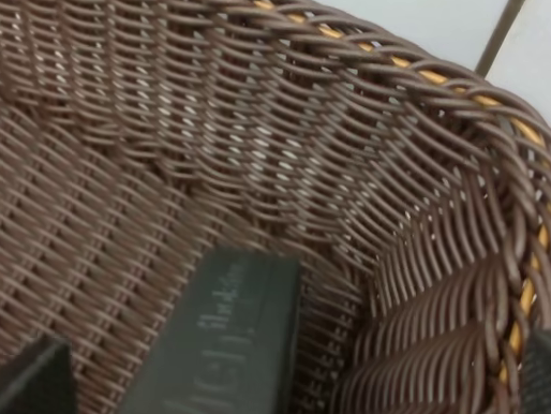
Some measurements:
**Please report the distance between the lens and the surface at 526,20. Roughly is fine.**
10 inches.

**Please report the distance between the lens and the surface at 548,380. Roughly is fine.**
4 inches.

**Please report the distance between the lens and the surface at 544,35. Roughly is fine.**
10 inches.

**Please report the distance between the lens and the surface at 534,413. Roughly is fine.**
4 inches.

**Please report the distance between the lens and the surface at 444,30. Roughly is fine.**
12 inches.

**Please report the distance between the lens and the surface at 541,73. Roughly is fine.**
11 inches.

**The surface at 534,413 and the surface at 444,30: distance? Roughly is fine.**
9 inches.

